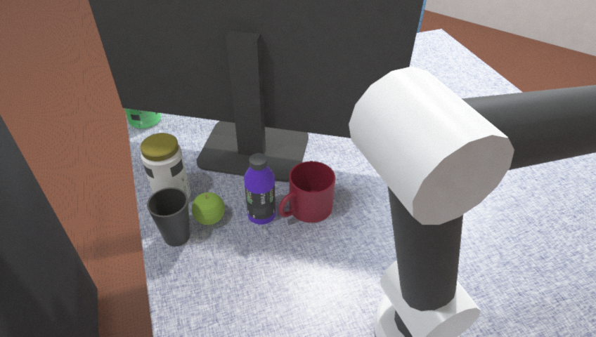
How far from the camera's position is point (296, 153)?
3.112 feet

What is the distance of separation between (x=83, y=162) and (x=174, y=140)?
166.8cm

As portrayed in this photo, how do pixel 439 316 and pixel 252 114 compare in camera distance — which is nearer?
pixel 439 316

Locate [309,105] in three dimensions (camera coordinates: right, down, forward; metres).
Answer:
(0.023, -0.122, 0.854)

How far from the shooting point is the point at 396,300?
1.945ft

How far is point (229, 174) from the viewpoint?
0.913 metres

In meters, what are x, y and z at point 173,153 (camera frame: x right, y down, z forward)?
(-0.216, -0.026, 0.766)

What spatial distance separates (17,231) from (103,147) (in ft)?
4.278

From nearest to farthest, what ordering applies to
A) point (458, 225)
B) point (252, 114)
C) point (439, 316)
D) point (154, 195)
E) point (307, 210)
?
point (458, 225)
point (439, 316)
point (154, 195)
point (307, 210)
point (252, 114)

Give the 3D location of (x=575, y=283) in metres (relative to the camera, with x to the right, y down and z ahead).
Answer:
(0.464, 0.192, 0.736)

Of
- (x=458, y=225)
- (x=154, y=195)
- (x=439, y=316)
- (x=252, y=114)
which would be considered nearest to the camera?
(x=458, y=225)

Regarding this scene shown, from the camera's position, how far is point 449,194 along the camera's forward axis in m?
0.340

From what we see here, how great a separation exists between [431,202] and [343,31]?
1.567 feet

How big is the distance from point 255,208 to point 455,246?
1.359 feet

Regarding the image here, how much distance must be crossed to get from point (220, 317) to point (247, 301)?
1.89 inches

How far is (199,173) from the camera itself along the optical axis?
2.995 ft

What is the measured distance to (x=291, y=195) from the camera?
77.6 cm

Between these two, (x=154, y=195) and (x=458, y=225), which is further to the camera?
(x=154, y=195)

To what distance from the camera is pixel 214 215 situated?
783 mm

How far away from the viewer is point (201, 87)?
0.875 m

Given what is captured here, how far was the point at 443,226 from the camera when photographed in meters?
0.405

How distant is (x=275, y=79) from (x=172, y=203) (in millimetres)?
296

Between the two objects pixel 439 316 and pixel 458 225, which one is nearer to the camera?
pixel 458 225
